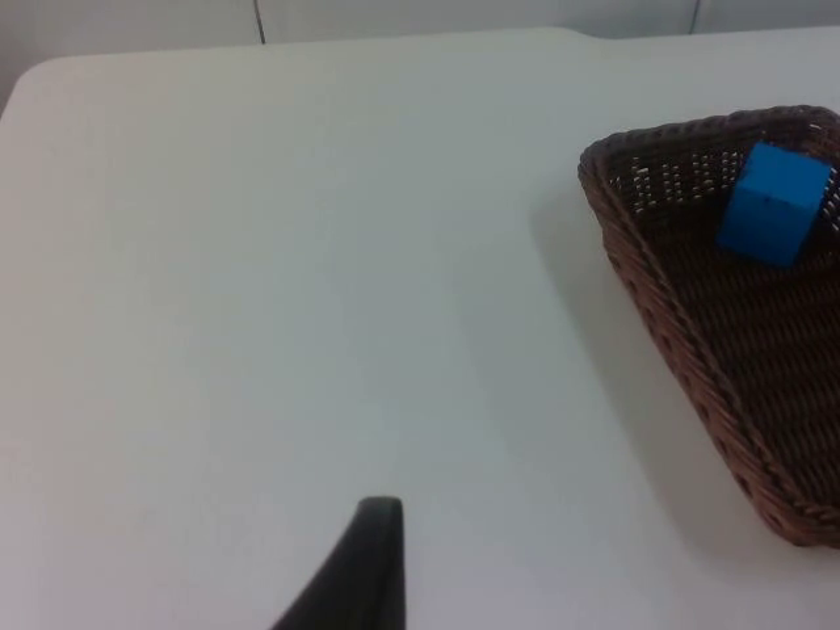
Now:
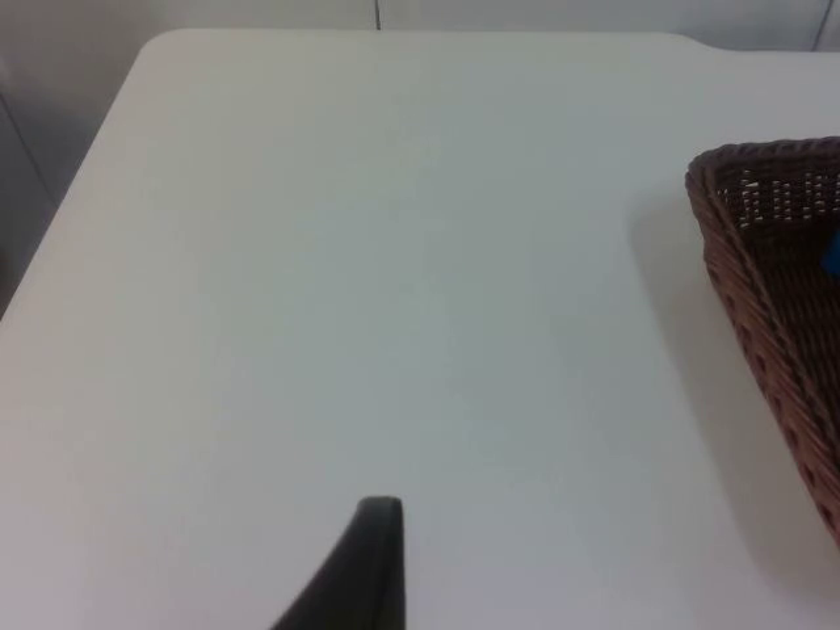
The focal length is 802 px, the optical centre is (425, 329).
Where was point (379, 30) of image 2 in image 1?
[265, 44]
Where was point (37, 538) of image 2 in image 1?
out of view
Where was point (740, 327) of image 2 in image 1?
[644, 310]
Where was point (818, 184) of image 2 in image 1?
[705, 163]
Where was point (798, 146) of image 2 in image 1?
[682, 129]
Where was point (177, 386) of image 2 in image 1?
[83, 430]
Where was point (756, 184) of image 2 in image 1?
[646, 169]
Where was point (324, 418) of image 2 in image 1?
[242, 445]
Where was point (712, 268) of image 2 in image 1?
[612, 255]
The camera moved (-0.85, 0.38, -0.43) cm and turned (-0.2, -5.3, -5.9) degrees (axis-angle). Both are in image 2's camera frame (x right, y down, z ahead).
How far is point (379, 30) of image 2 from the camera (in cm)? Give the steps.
Same point in image 1: (265, 44)
Lens distortion: small
Corrected for the turn = (265, 44) rotated by (0.2, 5.3, 5.9) degrees = (370, 33)
Disparity in x = 370 − 379 = -9 px, too small to triangulate
Estimated depth ≈ 74.8 cm
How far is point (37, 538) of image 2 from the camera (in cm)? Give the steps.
Same point in image 1: out of view, so can't triangulate
Estimated depth ≈ 42.5 cm
